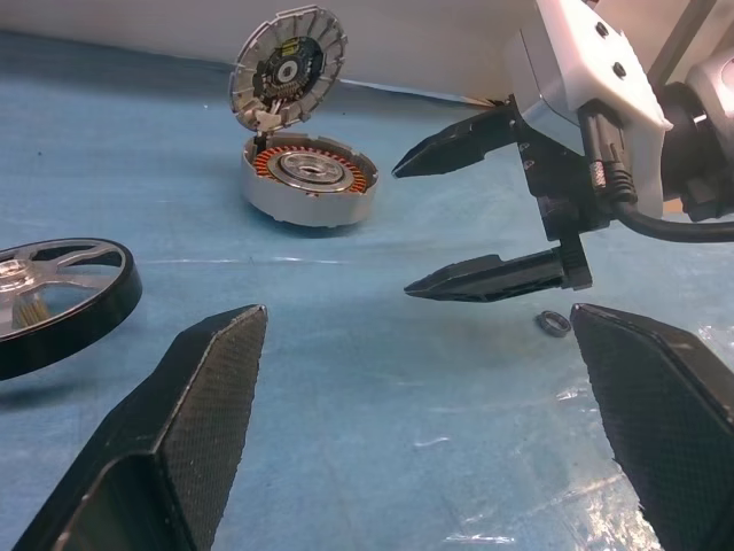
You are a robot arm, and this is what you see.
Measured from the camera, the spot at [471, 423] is 21 cm away.
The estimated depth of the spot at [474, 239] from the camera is 35 cm.
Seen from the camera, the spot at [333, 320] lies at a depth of 24 cm.
